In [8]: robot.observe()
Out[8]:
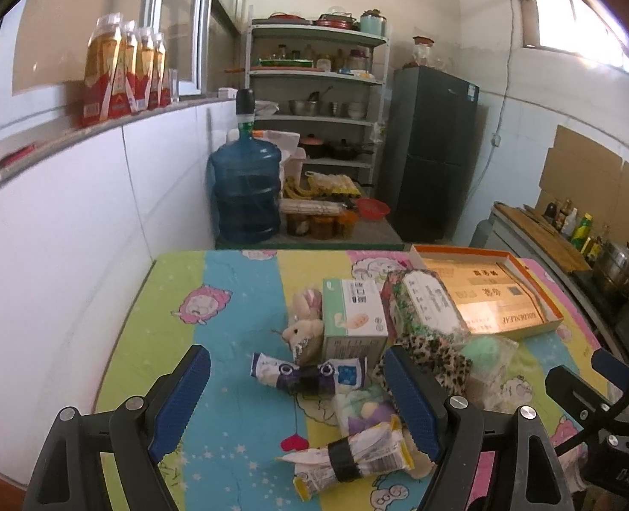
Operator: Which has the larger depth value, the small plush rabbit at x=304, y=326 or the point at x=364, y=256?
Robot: the point at x=364, y=256
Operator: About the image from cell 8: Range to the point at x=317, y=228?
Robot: 109.1 cm
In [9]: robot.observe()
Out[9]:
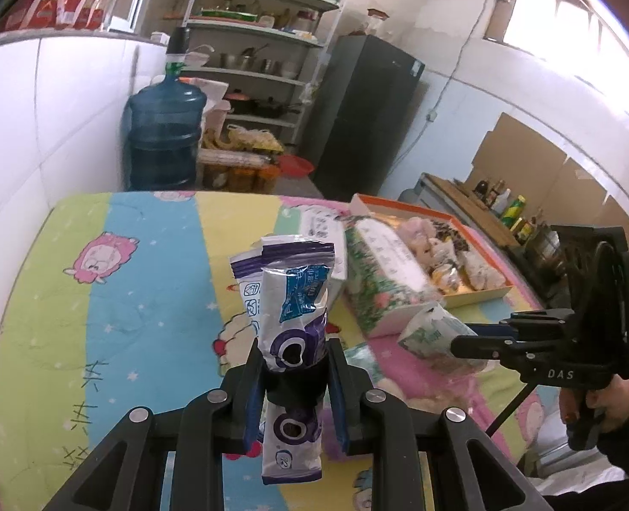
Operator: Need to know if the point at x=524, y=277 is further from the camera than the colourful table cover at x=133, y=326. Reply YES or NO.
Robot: YES
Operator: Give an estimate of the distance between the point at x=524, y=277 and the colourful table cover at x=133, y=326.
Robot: 121.7 cm
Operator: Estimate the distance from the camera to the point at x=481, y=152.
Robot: 145.9 cm
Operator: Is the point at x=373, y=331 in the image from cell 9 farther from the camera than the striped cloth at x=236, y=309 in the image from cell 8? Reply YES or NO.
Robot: NO
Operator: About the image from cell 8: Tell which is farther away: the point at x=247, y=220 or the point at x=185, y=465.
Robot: the point at x=247, y=220
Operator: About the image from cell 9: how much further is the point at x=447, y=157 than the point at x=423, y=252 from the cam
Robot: 136.8 cm
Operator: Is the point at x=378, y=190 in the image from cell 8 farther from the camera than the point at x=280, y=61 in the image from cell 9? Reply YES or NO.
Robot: YES
